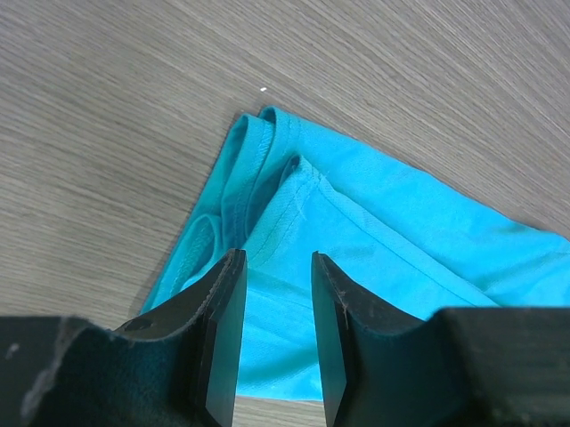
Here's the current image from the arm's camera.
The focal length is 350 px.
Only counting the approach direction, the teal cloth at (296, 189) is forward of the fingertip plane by five centimetres.
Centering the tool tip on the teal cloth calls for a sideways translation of one centimetre to the right.
